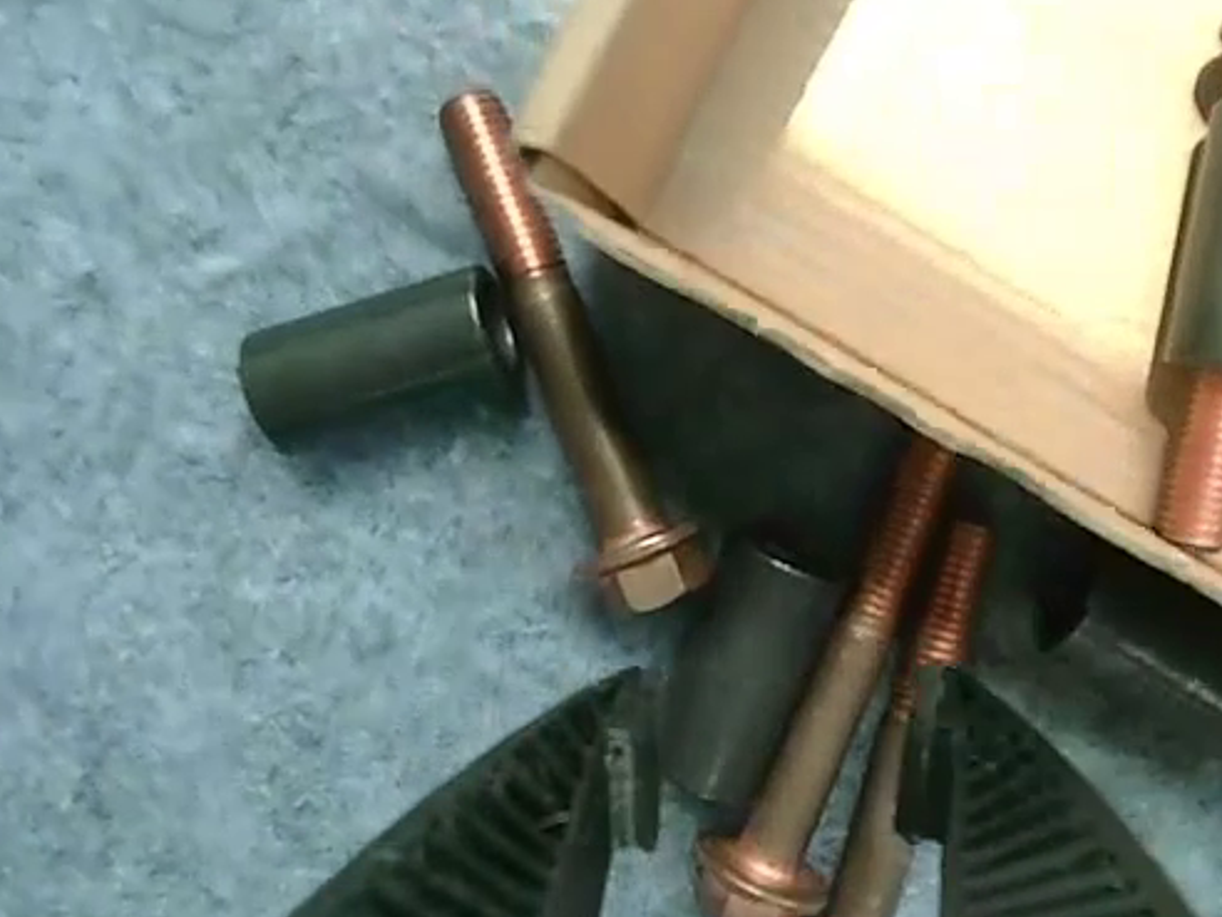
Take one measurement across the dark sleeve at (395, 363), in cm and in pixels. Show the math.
Real size ≈ 3.6 cm
Endpoints: (249, 405), (511, 330)
Size in the image = √((511 − 249)² + (405 − 330)²) = 273 px
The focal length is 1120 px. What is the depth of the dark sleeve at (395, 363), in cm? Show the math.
Depth = focal length × real size / size in the image = 1120 × 3.6 / 273 = 14.8 cm
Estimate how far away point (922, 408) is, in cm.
11.9
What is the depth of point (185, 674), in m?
0.170
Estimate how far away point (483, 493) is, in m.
0.165
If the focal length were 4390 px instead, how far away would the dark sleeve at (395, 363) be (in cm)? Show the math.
Depth = focal length × real size / size in the image = 4390 × 3.6 / 273 = 57.9 cm
